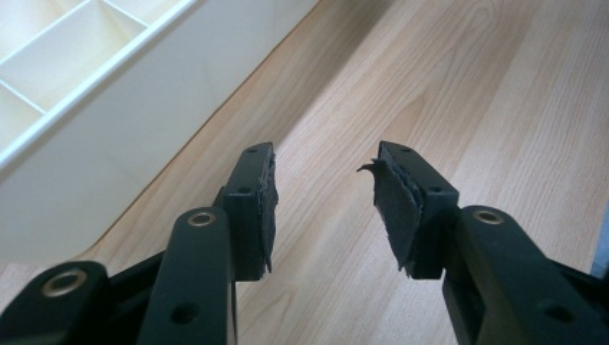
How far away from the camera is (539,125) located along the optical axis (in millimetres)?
196

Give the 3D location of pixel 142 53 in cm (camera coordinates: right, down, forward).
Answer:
(-5.4, -4.0, 10.4)

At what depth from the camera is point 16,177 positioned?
0.293ft

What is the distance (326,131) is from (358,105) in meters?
0.028

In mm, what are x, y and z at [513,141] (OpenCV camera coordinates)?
(130, -19, 190)

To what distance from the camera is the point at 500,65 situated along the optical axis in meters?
0.214

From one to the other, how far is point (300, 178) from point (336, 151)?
2.7 centimetres

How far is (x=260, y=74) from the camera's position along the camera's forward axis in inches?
7.74

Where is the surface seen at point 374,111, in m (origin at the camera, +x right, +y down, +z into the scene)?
(0.044, -0.037, 0.191)

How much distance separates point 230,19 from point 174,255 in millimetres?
112

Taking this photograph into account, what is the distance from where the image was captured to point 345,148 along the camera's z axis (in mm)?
179

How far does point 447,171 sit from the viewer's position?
17.8cm

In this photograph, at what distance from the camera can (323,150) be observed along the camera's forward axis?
17.8 cm

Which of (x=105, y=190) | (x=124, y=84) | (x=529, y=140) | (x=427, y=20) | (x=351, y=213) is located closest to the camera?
(x=124, y=84)

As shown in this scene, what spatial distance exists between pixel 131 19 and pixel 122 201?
0.275 feet

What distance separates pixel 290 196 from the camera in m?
0.166

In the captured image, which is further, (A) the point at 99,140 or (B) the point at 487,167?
(B) the point at 487,167

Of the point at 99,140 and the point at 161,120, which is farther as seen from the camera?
the point at 161,120

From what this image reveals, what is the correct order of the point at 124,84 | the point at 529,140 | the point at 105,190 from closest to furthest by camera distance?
the point at 124,84 → the point at 105,190 → the point at 529,140

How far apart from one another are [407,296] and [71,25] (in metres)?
0.203

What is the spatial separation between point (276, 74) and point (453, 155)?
4.67 inches

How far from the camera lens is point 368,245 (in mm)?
158
